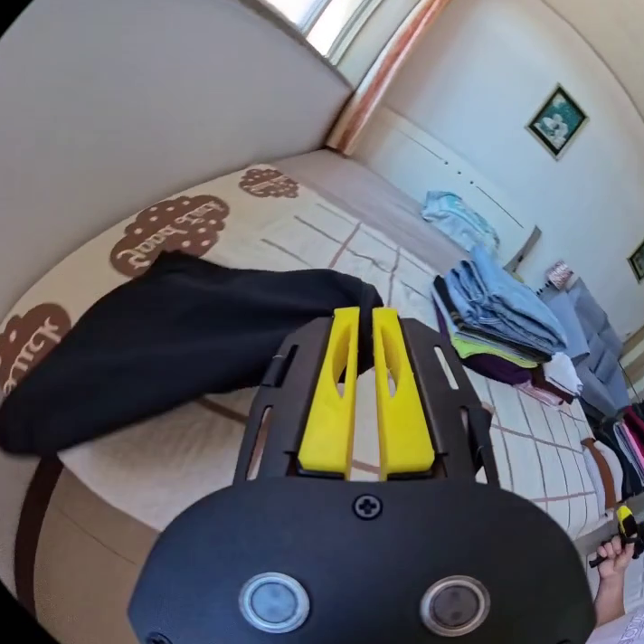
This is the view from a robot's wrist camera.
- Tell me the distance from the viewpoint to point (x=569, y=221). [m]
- 1.816 m
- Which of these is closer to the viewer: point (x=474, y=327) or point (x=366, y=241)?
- point (x=474, y=327)
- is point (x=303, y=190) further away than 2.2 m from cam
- nope
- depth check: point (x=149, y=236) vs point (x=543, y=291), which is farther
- point (x=543, y=291)
